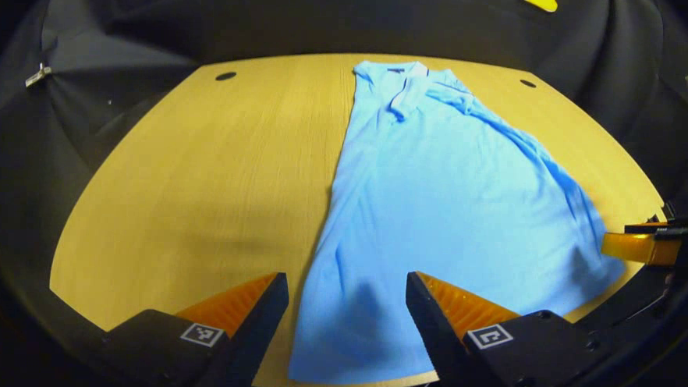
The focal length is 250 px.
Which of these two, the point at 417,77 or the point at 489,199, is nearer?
the point at 489,199

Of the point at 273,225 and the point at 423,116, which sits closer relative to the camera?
the point at 273,225

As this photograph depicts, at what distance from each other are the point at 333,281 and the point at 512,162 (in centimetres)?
28.2

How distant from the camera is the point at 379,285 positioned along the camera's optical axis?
195 millimetres

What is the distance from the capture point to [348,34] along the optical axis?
0.520 metres

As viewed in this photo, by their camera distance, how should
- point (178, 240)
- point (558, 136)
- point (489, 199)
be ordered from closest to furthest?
1. point (178, 240)
2. point (489, 199)
3. point (558, 136)

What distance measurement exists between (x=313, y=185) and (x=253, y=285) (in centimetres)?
16.1

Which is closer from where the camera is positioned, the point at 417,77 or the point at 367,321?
the point at 367,321

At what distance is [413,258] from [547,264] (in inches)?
5.99

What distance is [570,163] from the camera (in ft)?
0.952

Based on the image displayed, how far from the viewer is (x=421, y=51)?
0.572 metres

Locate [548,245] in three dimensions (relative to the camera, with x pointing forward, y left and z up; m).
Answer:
(0.202, -0.220, -0.073)

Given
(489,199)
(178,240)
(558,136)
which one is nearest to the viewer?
(178,240)

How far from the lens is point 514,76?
1.773 feet

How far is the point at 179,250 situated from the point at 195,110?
0.320 m

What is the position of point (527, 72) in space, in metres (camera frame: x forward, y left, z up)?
(0.590, -0.625, 0.444)

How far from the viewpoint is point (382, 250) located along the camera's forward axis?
21.7 cm

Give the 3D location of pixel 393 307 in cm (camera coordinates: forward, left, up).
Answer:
(18.1, -3.8, -10.4)

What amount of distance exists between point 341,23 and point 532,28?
0.593 m

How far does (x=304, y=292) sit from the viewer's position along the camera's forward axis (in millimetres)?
184

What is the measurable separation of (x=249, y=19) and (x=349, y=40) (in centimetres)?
27.2

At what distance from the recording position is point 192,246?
21.1 cm

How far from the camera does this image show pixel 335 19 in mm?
472
